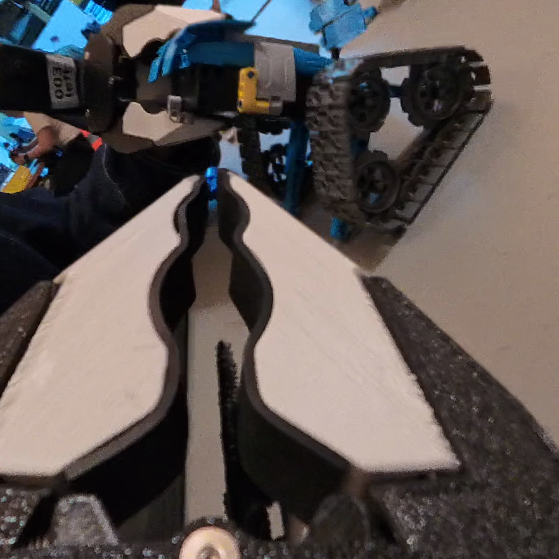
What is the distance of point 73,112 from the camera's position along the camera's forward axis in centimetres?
37.6

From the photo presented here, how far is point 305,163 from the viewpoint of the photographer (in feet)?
1.204

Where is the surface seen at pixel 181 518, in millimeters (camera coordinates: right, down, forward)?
(-59, 133, 299)

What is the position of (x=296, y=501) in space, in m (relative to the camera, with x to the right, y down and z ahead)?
(0.001, 0.031, 0.077)

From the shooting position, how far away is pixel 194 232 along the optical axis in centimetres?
11.9

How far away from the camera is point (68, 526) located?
57 mm

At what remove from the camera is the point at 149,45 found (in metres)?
0.320

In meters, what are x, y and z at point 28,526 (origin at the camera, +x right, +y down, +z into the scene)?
(-0.029, 0.028, 0.058)

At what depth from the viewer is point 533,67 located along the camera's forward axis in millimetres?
287

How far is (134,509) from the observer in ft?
0.248

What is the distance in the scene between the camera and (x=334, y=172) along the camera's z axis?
0.276m

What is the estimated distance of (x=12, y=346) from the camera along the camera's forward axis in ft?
0.253
